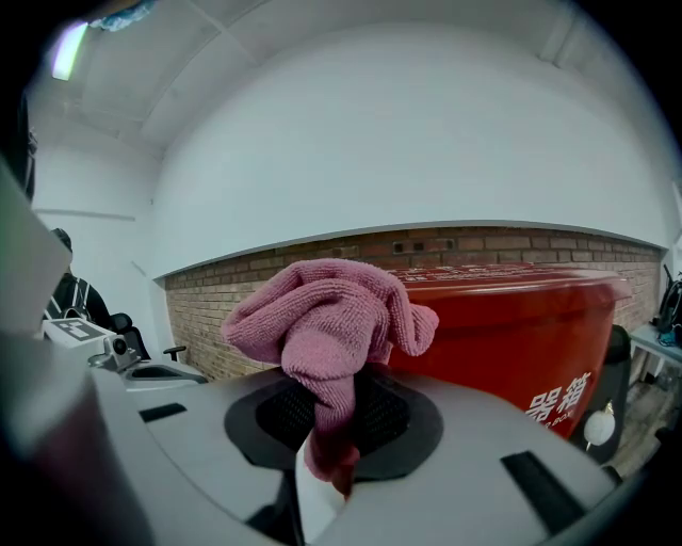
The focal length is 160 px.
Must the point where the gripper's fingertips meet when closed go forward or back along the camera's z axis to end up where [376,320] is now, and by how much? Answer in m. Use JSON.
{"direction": "back", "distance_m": 0.028}

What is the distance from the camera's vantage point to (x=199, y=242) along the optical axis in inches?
29.31

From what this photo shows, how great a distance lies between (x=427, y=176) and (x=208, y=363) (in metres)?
1.787

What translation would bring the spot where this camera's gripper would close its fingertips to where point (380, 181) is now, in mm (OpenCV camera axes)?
(140, -365, 357)

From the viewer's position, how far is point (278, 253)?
73.6 centimetres

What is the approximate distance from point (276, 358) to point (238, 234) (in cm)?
74.3

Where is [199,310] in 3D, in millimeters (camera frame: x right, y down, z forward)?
(-1049, 242, 973)

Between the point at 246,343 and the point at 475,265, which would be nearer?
the point at 246,343

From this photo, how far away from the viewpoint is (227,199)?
65.4 centimetres

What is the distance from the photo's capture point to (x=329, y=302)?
0.255 ft

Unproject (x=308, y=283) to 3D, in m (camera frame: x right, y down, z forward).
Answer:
(-0.016, 0.002, 0.083)

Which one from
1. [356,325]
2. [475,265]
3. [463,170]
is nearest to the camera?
[356,325]

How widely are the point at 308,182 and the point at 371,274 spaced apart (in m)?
0.584

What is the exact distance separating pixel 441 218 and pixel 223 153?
1.123 m

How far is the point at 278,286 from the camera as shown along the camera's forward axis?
84 millimetres

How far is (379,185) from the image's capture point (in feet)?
1.528

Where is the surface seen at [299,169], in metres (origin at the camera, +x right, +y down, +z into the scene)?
(-0.151, -0.418, 0.536)

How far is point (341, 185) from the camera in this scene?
1.637 feet

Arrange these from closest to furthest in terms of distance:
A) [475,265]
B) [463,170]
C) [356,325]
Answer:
[356,325] < [463,170] < [475,265]

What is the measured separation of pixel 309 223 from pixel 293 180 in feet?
0.635

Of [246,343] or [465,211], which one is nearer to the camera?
[246,343]

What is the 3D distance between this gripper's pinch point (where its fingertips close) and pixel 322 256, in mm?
593

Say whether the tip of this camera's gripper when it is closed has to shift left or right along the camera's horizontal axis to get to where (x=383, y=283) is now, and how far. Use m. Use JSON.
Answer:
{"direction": "right", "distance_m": 0.029}

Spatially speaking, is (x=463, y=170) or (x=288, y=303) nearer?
(x=288, y=303)

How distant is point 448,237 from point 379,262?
28.1cm

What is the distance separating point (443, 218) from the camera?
421 millimetres

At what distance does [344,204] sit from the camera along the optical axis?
0.503 m
